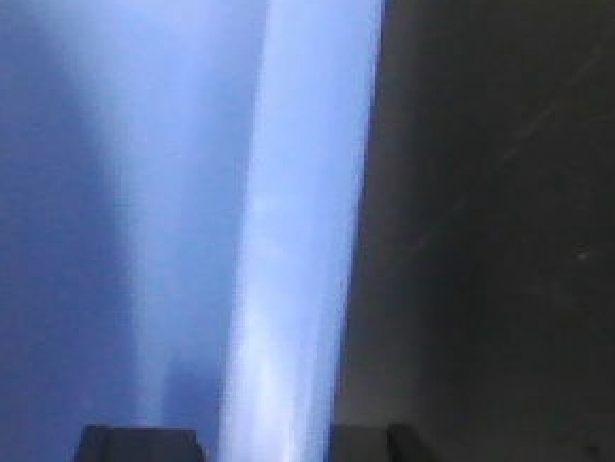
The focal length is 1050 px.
From the camera's viewpoint, the closer of pixel <150, 305> and pixel <290, 81> is pixel <290, 81>.
The camera is separated from pixel <58, 20> by 7 inches.
In this image, the depth of pixel <184, 15> is roughly 7 inches.
The camera is separated from pixel <9, 363> by 7 inches.
In camera coordinates, pixel <18, 1> has a depth of 7 inches.
The straight-line distance between pixel <150, 305> and pixel <9, 363> is 1 inch.
Pixel <290, 81> lies at a distance from pixel <118, 388> of about 3 inches.
